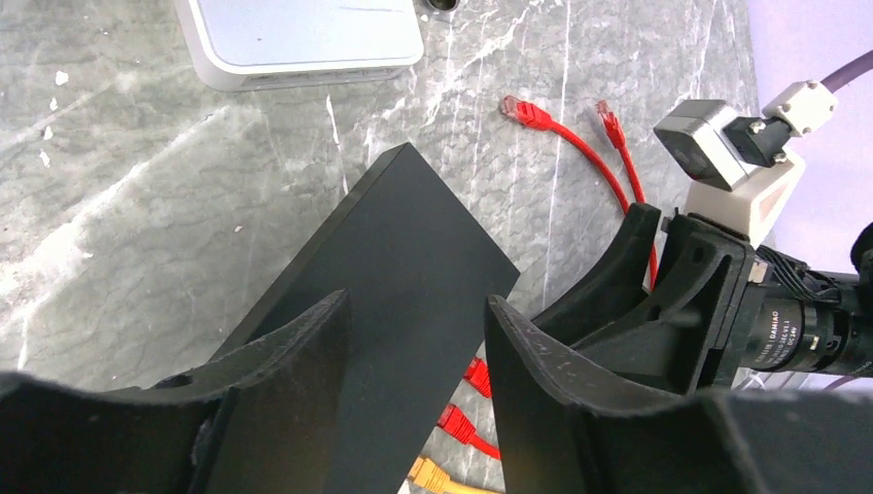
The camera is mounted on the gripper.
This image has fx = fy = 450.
The gripper tips — how far from the red plug @ <477, 376>?
A. 5 centimetres
B. 11 centimetres
B.
